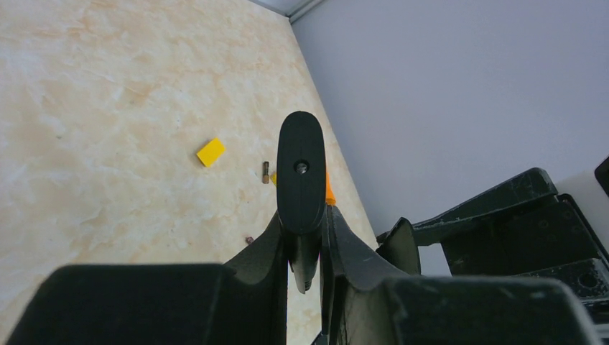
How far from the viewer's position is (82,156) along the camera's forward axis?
33.0 centimetres

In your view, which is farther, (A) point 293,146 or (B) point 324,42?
(B) point 324,42

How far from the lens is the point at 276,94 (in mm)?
691

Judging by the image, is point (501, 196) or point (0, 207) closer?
point (501, 196)

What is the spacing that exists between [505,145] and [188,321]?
2.765ft

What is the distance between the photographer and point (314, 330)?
0.54m

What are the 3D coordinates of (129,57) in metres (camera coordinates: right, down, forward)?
(-0.244, -0.157, 0.417)

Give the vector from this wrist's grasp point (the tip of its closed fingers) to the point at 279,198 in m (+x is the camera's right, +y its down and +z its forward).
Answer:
(-0.009, -0.012, -0.057)

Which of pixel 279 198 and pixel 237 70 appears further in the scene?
pixel 237 70

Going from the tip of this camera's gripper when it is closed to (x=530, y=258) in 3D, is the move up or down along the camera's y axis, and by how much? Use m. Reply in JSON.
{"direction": "down", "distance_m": 0.040}

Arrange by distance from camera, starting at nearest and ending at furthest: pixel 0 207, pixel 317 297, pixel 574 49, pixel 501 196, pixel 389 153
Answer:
pixel 501 196
pixel 0 207
pixel 317 297
pixel 574 49
pixel 389 153

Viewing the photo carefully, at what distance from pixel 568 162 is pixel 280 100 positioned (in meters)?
0.65

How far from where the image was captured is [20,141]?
29.1cm

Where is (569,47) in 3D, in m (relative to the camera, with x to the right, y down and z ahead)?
(0.542, -0.261, 0.639)

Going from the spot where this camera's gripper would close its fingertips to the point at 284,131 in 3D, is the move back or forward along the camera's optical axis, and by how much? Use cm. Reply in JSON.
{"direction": "back", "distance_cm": 5.3}

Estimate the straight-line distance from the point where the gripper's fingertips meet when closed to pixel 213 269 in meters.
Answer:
0.11

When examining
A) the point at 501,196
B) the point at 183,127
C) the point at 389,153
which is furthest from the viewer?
the point at 389,153

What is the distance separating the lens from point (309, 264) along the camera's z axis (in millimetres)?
117

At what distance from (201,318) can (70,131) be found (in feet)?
1.27

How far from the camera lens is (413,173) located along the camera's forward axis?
840 mm

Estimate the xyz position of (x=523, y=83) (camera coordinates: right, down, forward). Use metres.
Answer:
(0.478, -0.199, 0.687)

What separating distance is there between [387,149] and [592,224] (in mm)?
673

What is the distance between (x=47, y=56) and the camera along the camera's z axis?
0.33 m

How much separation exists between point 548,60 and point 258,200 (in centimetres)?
67.8

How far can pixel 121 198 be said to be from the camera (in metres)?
0.35

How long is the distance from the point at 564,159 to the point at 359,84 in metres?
0.51

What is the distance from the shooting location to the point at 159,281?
0.03 metres
